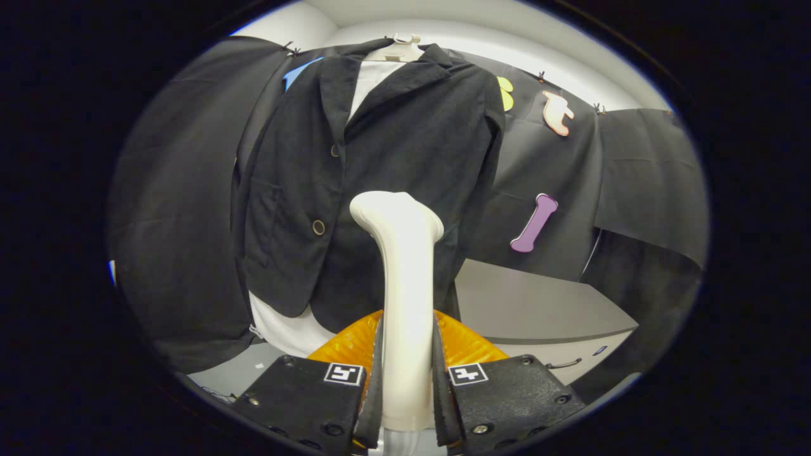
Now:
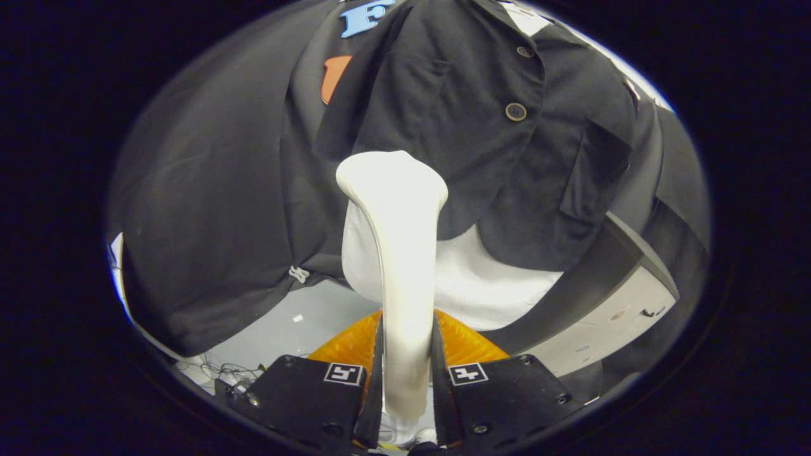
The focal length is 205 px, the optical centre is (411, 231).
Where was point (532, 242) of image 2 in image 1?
hidden
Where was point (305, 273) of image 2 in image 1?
hidden
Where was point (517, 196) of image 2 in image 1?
[335, 292]
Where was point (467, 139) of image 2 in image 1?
[290, 254]
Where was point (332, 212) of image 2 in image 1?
hidden
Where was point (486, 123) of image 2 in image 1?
[300, 241]
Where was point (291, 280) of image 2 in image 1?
[251, 336]
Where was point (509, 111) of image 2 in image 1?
[313, 228]
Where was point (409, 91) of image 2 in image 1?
[260, 217]
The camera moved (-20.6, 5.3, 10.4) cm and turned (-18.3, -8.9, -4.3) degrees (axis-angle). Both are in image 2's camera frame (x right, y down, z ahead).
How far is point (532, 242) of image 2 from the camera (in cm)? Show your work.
Same point in image 1: hidden, so can't triangulate
Estimated depth ≈ 24.3 cm
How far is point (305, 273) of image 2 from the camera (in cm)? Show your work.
Same point in image 1: hidden, so can't triangulate
Estimated depth ≈ 124.1 cm
